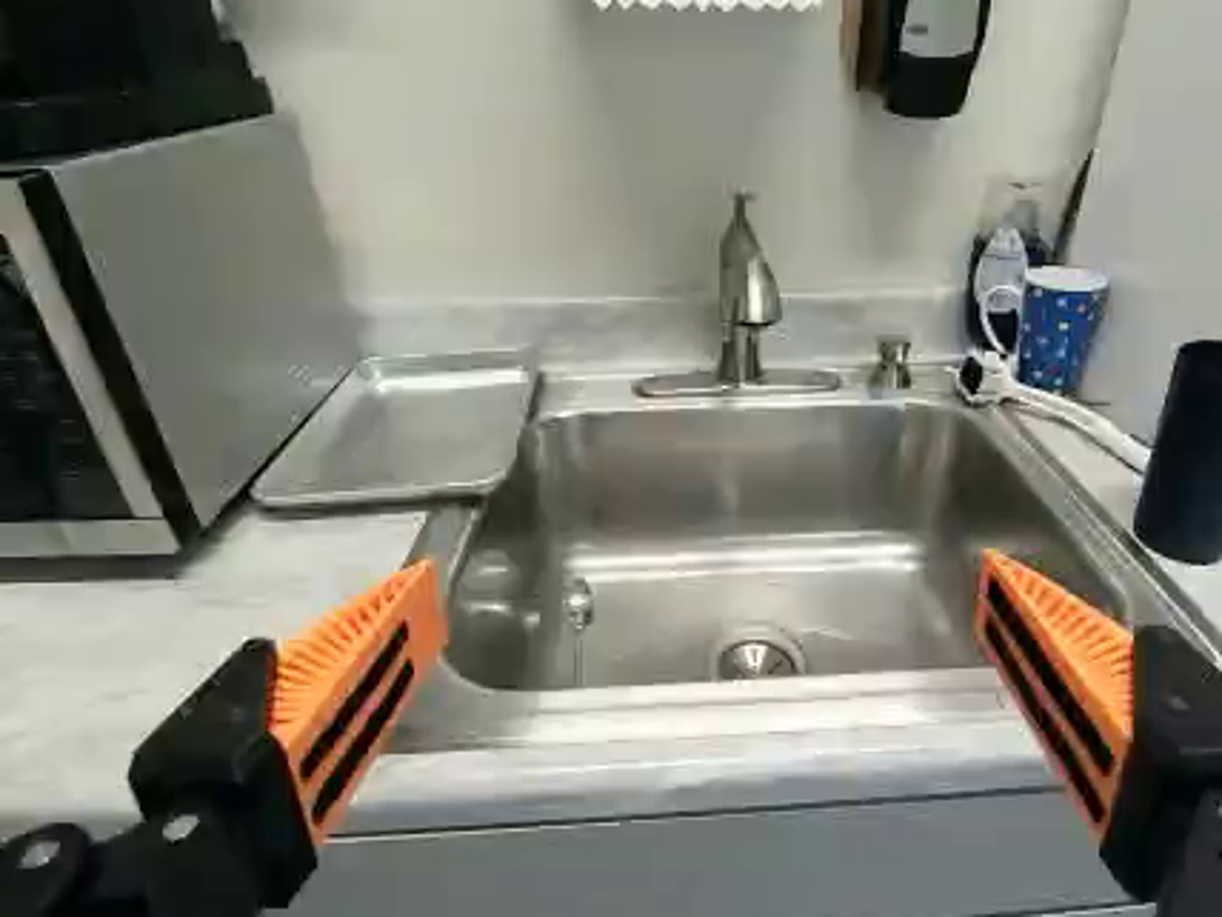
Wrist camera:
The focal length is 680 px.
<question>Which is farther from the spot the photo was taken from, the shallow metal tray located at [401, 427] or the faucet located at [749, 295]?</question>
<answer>shallow metal tray</answer>
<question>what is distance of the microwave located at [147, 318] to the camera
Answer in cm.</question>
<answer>51.4</answer>
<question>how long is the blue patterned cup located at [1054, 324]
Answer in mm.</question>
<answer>144</answer>
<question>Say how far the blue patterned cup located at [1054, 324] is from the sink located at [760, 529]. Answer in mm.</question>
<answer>423</answer>
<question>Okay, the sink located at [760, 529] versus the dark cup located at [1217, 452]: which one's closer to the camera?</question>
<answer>dark cup</answer>
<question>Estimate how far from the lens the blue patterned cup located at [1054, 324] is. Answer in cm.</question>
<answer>77.0</answer>
